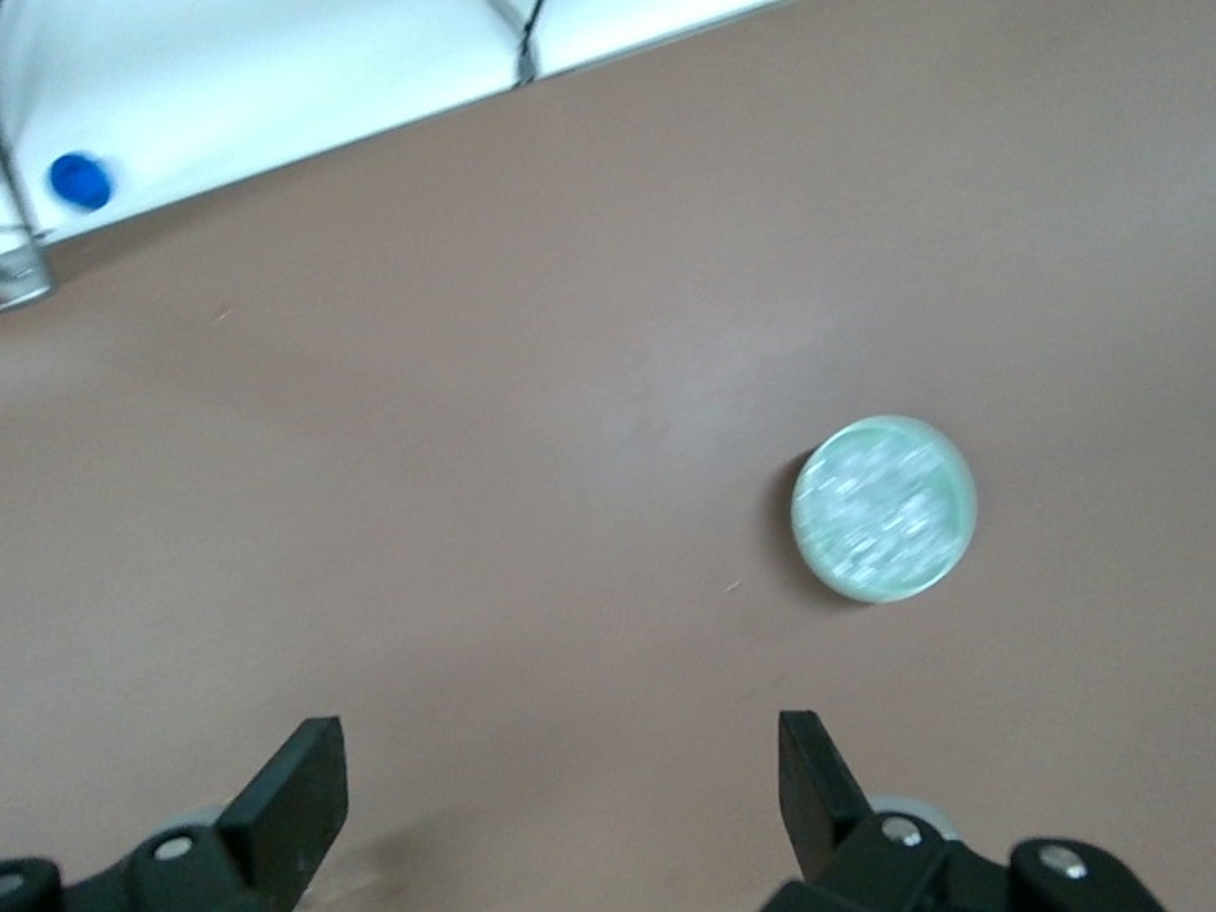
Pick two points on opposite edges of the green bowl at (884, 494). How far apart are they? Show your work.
True span ≈ 13.5 cm
Edges: (821, 446), (947, 572)
Span in pixels = √((947 - 821)² + (572 - 446)²) = 178 px
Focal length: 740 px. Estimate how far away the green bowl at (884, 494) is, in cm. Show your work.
Depth = focal length · true span / span in pixels = 740 · 13.5 / 178 = 56.1 cm
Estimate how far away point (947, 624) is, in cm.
60.1
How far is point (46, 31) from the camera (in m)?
0.582
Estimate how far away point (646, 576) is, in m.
0.586
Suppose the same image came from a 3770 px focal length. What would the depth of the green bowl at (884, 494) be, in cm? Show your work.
Depth = focal length · true span / span in pixels = 3770 · 13.5 / 178 = 285.9 cm
